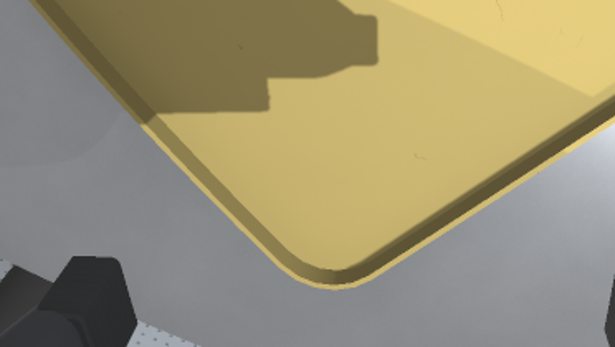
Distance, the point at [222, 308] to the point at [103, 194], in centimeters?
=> Approx. 7 cm.
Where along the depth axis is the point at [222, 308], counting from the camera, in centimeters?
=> Approx. 27 cm.
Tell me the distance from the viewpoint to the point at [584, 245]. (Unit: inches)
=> Approx. 9 in.
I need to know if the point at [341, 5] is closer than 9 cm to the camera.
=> No.
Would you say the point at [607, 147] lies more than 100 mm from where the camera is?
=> Yes.
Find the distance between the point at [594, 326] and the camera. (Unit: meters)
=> Approx. 0.24 m.
